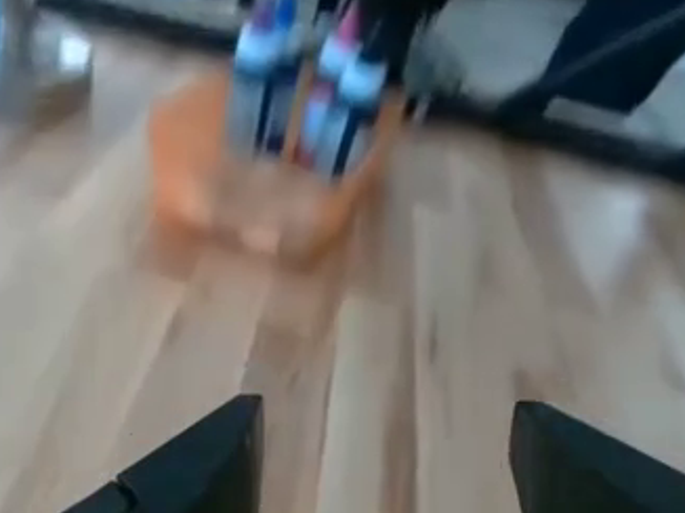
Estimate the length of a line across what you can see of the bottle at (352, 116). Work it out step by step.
Physical size: about 7.2 cm
Opposite edges: (334, 177), (370, 58)
Size in pixels = sqrt((370 - 334)^2 + (177 - 58)^2) = 124 px
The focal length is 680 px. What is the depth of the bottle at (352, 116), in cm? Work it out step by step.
Depth = focal length * physical size / size in pixels = 680 * 7.2 / 124 = 39.5 cm
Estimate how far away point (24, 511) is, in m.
0.25
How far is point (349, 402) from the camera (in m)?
0.34
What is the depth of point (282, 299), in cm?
39.3
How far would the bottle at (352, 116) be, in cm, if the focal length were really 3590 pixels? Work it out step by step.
Depth = focal length * physical size / size in pixels = 3590 * 7.2 / 124 = 208.5 cm
